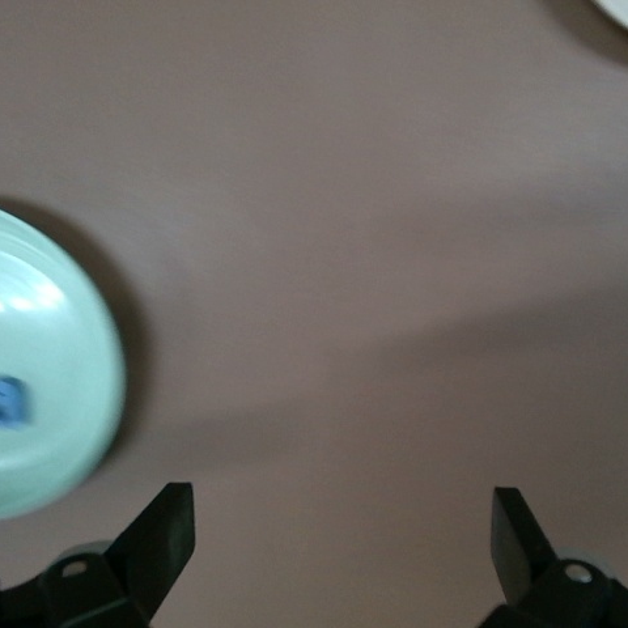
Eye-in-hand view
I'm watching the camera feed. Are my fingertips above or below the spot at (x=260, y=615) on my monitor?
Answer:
In the image, the fingertips are above the spot at (x=260, y=615).
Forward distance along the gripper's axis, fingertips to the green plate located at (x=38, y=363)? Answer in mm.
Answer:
159 millimeters along the approach axis.
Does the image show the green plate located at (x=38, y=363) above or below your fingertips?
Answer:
In the image, the green plate located at (x=38, y=363) is above the fingertips.
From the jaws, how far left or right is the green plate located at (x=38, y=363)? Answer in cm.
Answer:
20.5 centimeters left, approximately.
